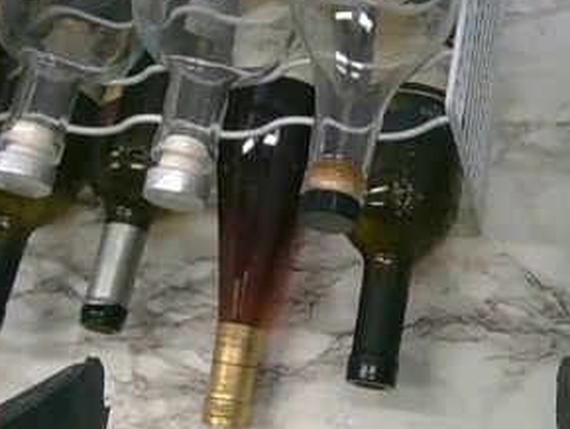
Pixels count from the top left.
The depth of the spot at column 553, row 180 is 49.5 centimeters.
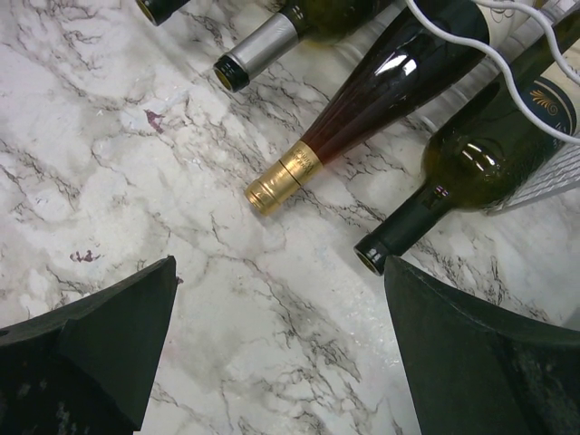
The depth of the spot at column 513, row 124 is 24.8 centimeters.
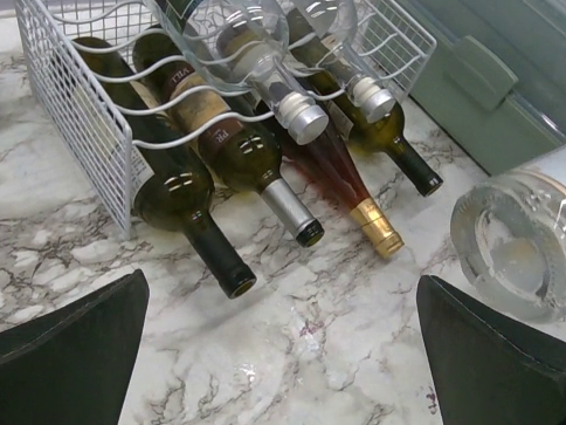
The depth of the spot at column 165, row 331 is 39.4 centimeters.
